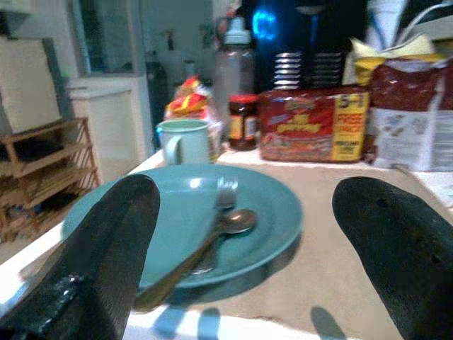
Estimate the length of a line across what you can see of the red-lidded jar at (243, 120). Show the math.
Actual span ≈ 10.7 cm
Edges: (243, 94), (243, 149)
Apparent span = 149 - 94 = 55 px
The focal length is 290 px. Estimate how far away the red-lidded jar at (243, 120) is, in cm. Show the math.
Depth = focal length × actual span / apparent span = 290 × 10.7 / 55 = 56.4 cm
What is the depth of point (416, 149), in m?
0.439
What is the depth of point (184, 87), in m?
0.512
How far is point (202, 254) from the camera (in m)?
0.225
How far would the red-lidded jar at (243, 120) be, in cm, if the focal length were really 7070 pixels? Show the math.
Depth = focal length × actual span / apparent span = 7070 × 10.7 / 55 = 1375.4 cm
